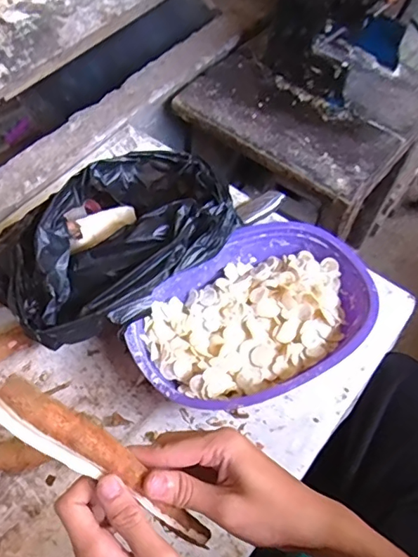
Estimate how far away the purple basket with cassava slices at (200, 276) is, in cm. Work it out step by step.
Opposite edges: (156, 390), (352, 250)
Physical size ≈ 30.0 cm
Size in the image = √((352 - 156)² + (390 - 250)²) = 241 px
Focal length ≈ 510 px
Depth = focal length · physical size / size in the image = 510 · 30.0 / 241 = 63.5 cm
